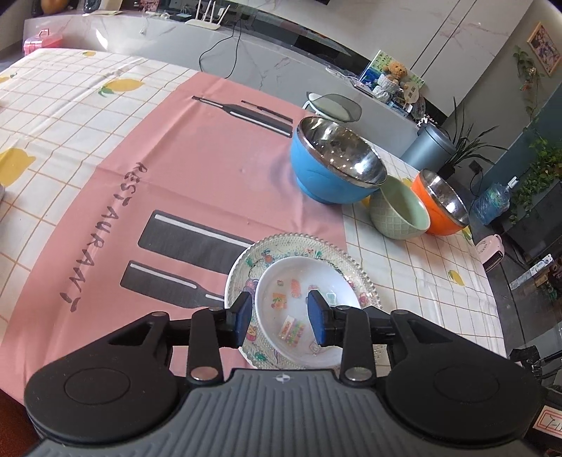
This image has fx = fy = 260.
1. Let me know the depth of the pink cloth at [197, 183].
approx. 26.5 centimeters
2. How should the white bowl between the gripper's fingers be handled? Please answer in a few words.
Gently, without squeezing hard
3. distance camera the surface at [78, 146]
approx. 22.2 centimeters
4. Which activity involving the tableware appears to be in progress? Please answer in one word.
Stacking
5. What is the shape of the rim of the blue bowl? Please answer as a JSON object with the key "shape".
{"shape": "circular"}
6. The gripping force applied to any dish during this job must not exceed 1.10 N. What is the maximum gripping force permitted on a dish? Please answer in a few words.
1.10 N at most
